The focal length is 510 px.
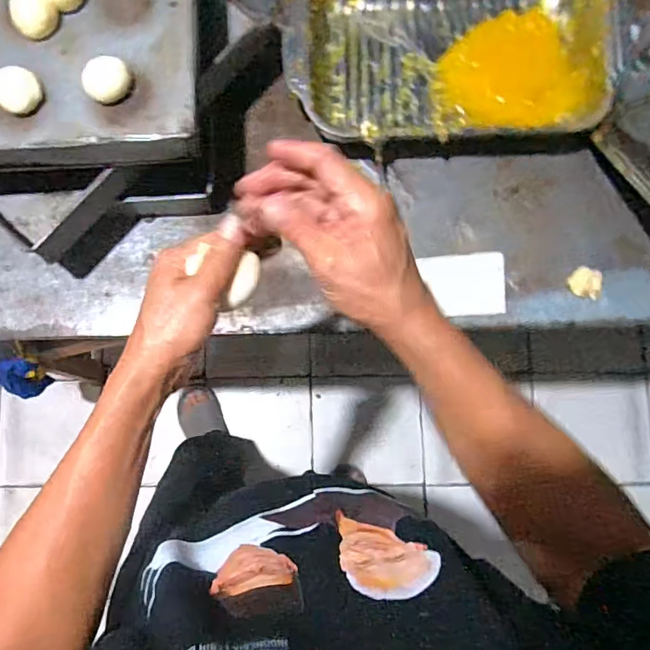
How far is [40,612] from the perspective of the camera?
291 mm

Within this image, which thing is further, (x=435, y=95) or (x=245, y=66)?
(x=435, y=95)

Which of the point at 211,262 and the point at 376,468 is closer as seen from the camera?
the point at 211,262

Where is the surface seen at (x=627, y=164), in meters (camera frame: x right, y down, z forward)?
(0.380, -0.201, 0.736)

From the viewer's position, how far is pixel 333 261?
0.346 meters

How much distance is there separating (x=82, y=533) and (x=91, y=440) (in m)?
0.063

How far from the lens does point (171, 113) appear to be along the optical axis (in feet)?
2.090

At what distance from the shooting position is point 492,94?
0.776 metres

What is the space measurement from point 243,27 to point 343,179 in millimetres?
528

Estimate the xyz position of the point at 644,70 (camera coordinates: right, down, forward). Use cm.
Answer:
(44.8, -35.8, 83.7)

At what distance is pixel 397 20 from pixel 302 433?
3.112 feet

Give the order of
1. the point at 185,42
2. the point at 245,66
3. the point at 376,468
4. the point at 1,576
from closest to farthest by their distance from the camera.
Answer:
the point at 1,576 < the point at 185,42 < the point at 245,66 < the point at 376,468

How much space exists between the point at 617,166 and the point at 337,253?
1.847 ft

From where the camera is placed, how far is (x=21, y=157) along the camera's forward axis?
2.092 feet

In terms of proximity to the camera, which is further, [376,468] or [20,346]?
[376,468]

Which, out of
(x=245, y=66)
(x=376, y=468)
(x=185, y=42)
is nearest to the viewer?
(x=185, y=42)

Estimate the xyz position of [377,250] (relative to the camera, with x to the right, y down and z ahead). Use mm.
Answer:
(31, -46, 340)

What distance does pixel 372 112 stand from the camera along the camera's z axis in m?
0.779

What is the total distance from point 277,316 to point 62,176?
13.70 inches

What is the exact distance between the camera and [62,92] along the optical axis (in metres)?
0.648

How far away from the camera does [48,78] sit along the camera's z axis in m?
0.650

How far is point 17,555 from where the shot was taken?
302mm

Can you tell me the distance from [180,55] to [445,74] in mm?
379
